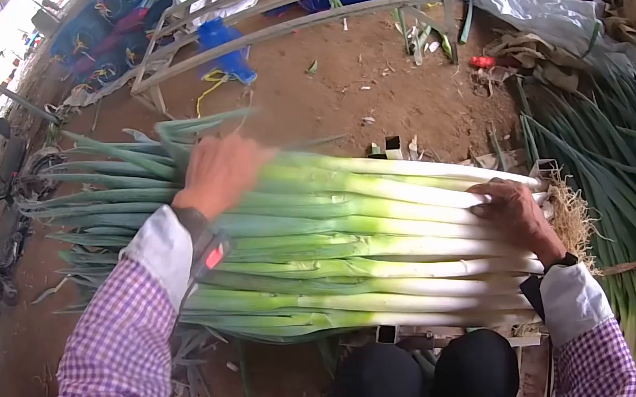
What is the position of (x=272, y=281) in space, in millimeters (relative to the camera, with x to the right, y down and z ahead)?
(-62, 113, 430)

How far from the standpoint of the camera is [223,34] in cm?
116.4

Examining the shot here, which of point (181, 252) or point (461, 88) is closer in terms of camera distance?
point (181, 252)

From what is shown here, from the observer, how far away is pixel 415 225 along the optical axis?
1.482ft

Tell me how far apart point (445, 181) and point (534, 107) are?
69.0cm

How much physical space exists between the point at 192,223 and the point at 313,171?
0.181 meters

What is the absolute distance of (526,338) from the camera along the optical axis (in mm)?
514

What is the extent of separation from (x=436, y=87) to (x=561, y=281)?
889 millimetres

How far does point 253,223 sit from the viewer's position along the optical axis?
0.427 m

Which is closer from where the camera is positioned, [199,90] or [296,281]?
[296,281]

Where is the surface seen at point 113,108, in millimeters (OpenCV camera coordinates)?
(-1413, -656, 1887)

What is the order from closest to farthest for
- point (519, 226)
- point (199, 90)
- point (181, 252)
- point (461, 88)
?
1. point (181, 252)
2. point (519, 226)
3. point (461, 88)
4. point (199, 90)

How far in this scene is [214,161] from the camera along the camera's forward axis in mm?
409

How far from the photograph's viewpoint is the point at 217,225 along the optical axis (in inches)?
16.16

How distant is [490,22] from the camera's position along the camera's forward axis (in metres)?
1.084

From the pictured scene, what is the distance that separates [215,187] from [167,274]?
13.0 cm

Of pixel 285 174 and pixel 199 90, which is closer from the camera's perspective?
pixel 285 174

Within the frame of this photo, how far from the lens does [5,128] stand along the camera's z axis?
1251mm

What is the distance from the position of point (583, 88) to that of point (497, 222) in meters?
0.850

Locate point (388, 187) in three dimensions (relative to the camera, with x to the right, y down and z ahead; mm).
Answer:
(99, -16, 453)

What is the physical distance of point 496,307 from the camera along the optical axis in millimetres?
398

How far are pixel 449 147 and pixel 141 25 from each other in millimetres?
2041

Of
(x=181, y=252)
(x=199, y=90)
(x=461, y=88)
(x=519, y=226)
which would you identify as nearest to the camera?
(x=181, y=252)
